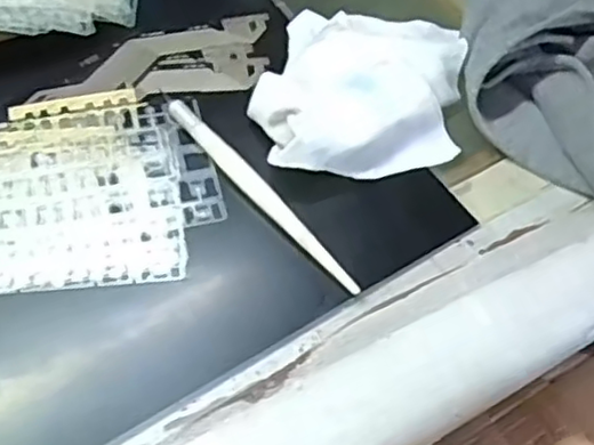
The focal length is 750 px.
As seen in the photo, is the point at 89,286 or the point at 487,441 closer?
the point at 89,286

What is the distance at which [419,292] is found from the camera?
0.333 meters

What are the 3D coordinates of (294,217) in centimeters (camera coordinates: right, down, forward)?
(-0.1, -0.2, 34.0)

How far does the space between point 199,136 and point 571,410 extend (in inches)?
32.43

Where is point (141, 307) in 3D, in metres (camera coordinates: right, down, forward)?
(-0.067, 0.036, 0.317)

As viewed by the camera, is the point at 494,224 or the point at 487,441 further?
the point at 487,441

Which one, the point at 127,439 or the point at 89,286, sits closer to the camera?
the point at 127,439

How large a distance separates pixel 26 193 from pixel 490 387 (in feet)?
0.730

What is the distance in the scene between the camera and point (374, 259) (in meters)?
0.338

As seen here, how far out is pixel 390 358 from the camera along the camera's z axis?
1.023ft

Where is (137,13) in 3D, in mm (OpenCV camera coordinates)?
(-87, -115, 399)

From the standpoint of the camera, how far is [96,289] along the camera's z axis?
319 mm

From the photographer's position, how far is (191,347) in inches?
12.23

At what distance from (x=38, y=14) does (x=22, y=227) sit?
0.113 m

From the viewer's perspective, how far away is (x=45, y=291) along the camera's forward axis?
0.317 metres

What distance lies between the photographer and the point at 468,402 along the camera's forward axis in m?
0.312

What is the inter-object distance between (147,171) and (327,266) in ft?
0.321

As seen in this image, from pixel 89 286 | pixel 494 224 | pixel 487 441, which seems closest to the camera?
pixel 89 286

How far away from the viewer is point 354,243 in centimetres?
33.9

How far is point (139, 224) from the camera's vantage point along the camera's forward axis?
337mm

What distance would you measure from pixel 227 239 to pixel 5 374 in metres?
0.110

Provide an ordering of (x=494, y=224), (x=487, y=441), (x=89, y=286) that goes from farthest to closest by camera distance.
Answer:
(x=487, y=441) → (x=494, y=224) → (x=89, y=286)

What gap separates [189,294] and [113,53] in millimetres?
151
